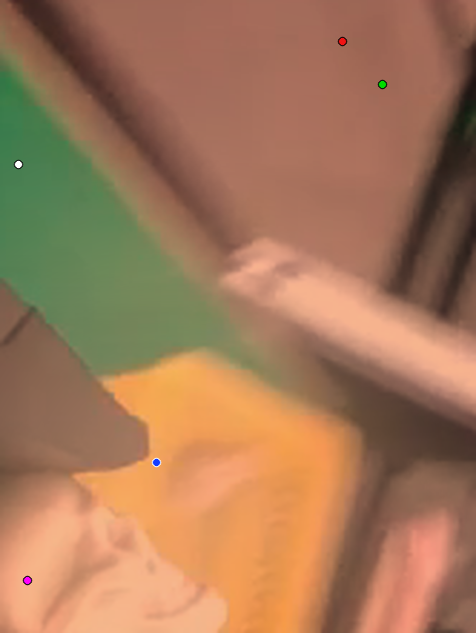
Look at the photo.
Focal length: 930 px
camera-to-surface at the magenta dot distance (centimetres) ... 8
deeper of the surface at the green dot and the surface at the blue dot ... surface at the green dot
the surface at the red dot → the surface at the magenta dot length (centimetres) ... 194
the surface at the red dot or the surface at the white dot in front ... surface at the white dot
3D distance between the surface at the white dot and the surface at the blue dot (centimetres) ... 11
